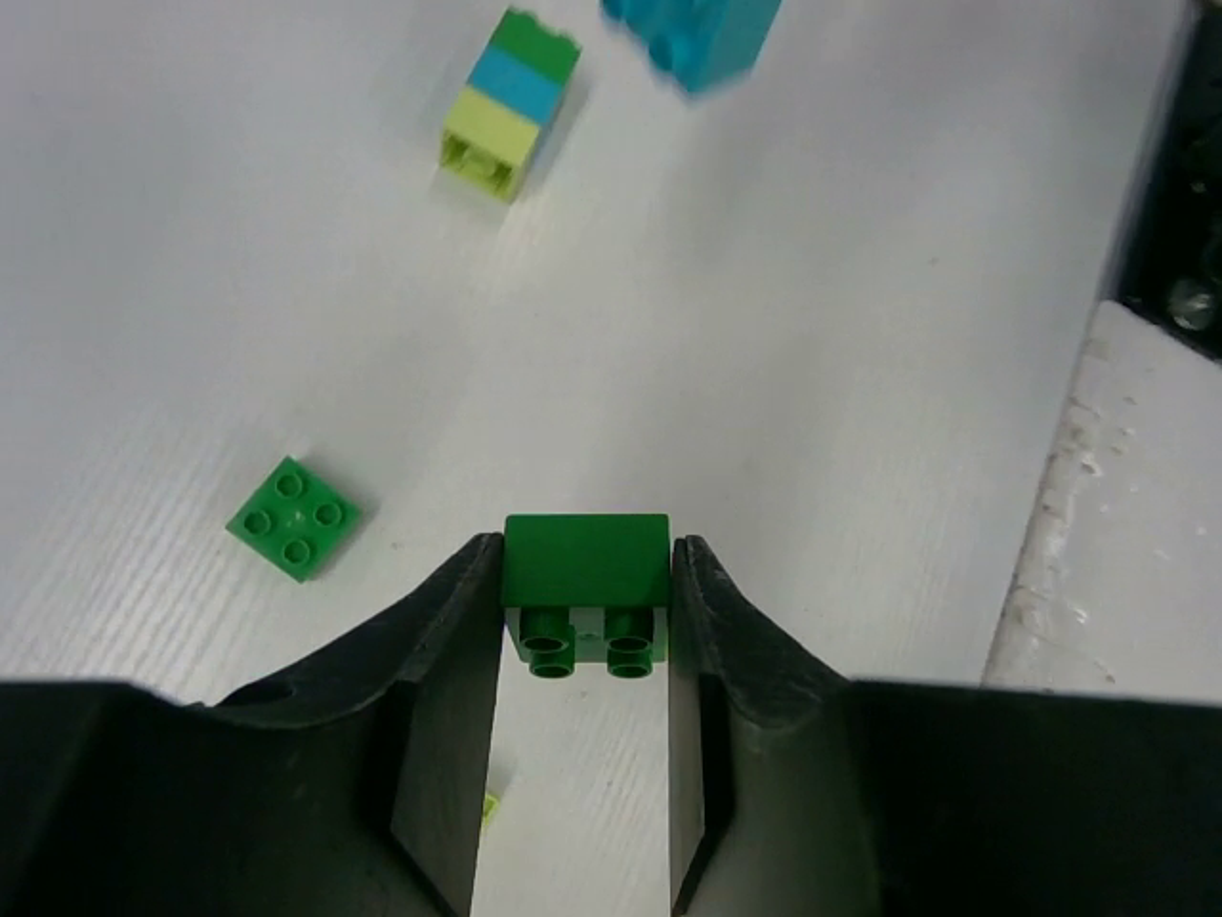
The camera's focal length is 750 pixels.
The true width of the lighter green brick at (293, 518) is 3.3 cm.
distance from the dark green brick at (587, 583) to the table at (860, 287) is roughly 26.2 cm
